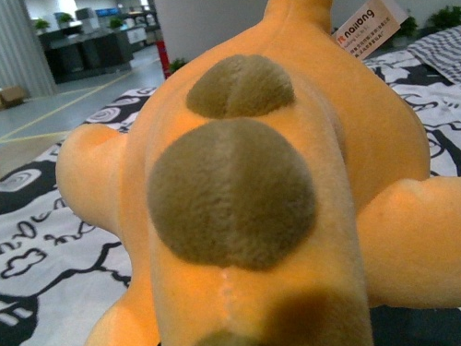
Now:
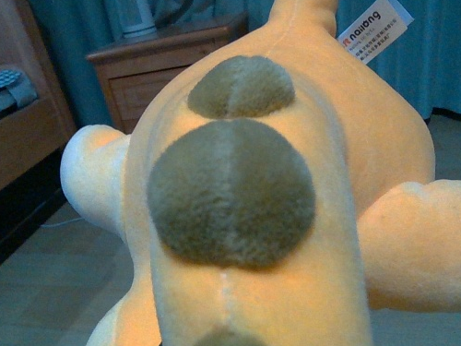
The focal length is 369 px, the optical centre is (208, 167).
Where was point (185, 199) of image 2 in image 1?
moved
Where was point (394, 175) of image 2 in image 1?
moved
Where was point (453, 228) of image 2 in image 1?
moved
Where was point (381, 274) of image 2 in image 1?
moved
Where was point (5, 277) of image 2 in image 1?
out of view
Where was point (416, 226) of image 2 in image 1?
moved
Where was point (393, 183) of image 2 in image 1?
moved
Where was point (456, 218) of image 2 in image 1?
moved
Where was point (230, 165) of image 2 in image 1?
moved
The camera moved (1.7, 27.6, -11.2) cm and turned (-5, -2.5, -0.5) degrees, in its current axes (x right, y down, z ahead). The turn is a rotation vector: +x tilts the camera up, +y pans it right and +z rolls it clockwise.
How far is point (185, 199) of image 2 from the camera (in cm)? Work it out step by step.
Match in image 1: it moved, so can't triangulate
Estimated depth: about 5.4 cm
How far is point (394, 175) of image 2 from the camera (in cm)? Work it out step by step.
Match in image 1: it moved, so can't triangulate
Estimated depth: about 11.7 cm
